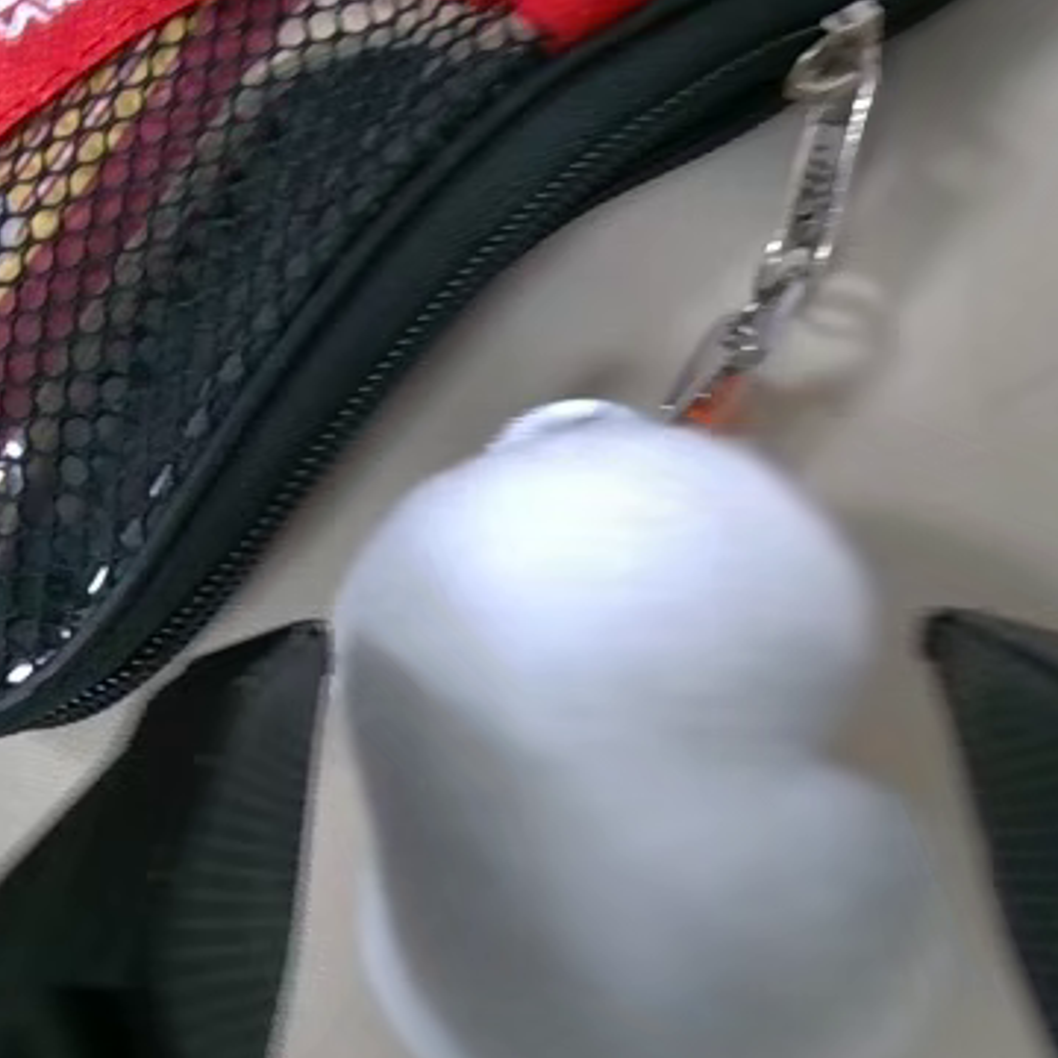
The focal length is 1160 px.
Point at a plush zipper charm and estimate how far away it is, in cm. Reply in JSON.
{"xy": [650, 918], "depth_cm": 8.8}
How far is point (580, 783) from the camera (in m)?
0.089
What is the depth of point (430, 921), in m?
0.097
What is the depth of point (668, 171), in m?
0.138
